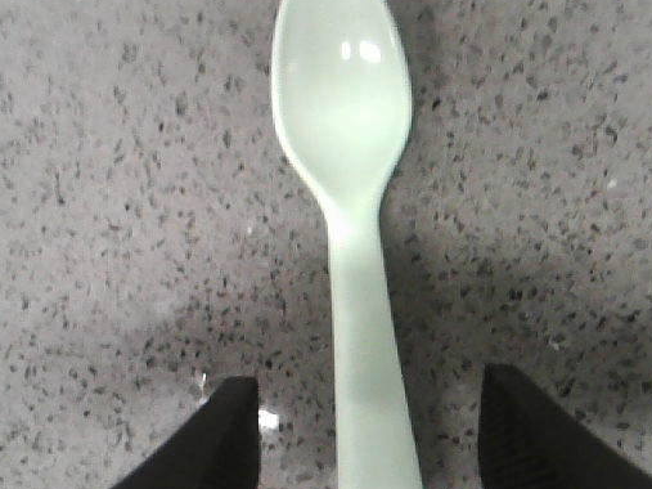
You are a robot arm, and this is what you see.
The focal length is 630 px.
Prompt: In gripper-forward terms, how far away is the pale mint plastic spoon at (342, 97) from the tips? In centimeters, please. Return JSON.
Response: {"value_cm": 5.3}

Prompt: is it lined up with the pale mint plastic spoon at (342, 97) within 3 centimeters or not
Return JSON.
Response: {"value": false}

